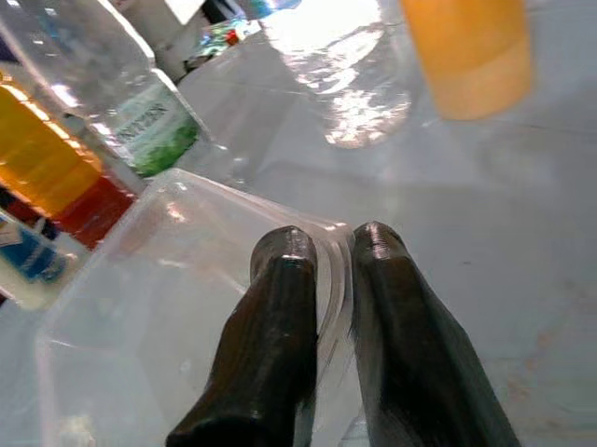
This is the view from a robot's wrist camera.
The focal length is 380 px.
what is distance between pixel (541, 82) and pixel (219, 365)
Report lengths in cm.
21 cm
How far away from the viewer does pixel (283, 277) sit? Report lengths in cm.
7 cm
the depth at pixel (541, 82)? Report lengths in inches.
8 in
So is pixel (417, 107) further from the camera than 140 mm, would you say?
Yes
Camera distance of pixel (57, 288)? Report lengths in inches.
13 in
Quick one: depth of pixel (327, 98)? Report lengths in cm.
23 cm
